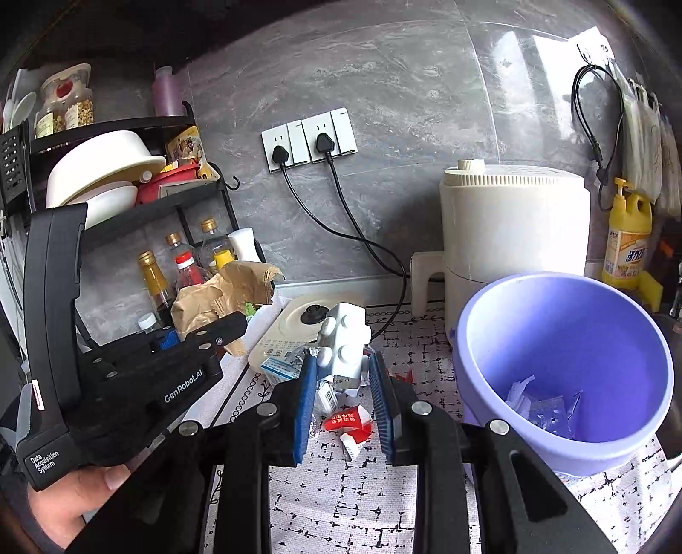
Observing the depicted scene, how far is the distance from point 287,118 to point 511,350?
0.515 metres

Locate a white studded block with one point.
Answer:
(343, 341)

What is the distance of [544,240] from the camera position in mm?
208

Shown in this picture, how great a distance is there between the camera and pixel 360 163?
1.421 ft

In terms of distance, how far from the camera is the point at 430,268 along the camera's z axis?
38.4 centimetres

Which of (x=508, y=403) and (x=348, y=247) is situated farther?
(x=348, y=247)

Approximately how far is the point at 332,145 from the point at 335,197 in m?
0.101

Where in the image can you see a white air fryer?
(512,226)

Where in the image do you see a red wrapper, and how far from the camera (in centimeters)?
[348,424], 28.7 centimeters

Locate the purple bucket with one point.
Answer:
(563, 367)

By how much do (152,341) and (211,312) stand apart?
5.0 centimetres

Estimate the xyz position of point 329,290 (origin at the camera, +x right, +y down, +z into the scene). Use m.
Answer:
(-0.024, -0.004, 0.564)

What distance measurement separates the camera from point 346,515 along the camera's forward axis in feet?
0.625

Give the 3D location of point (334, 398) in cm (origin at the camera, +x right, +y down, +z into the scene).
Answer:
(-0.8, 13.3, 31.0)

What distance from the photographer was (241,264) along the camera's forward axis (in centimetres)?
17.0

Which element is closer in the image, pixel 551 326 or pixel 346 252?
pixel 551 326

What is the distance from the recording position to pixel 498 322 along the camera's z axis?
0.211 m

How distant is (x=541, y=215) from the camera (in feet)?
0.649

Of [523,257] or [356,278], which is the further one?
[356,278]

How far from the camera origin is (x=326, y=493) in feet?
0.723

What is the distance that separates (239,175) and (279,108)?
16.7cm
